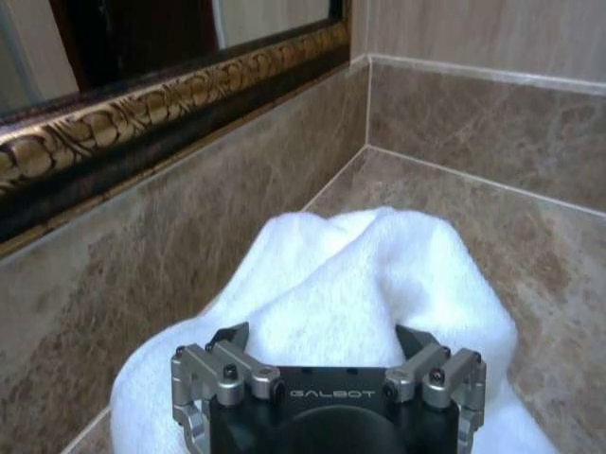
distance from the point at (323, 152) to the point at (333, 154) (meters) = 0.029
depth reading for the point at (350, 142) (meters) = 0.496
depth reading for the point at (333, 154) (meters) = 0.459
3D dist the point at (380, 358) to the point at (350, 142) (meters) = 0.365
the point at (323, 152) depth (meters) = 0.435
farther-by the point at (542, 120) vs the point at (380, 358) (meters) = 0.232
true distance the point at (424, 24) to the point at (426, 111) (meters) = 0.094
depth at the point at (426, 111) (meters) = 0.476
